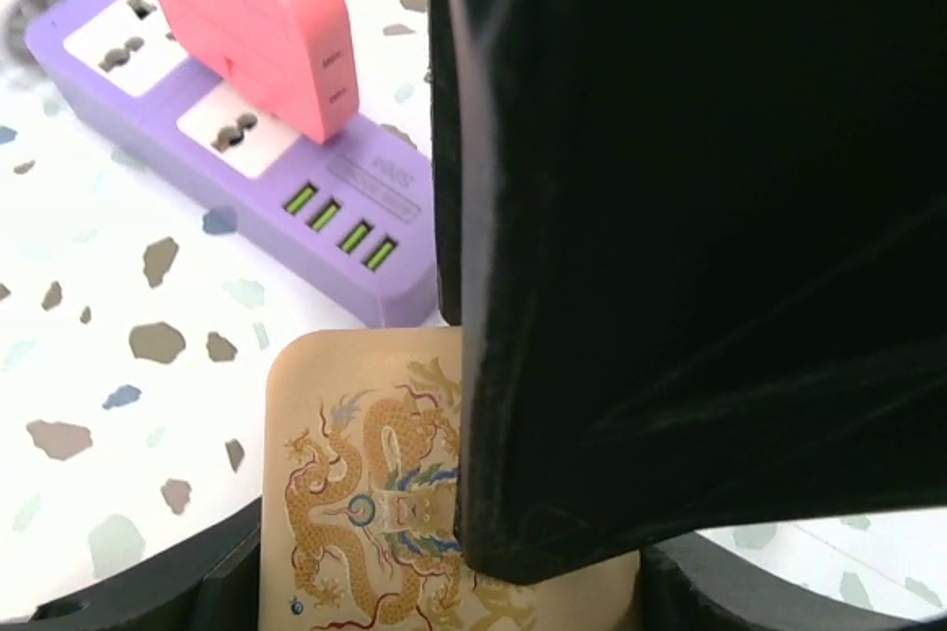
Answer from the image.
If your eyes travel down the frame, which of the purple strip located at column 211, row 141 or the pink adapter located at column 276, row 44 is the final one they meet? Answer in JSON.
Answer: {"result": "the purple strip"}
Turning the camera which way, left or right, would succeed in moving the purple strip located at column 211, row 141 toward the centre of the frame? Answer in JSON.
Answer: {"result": "left"}
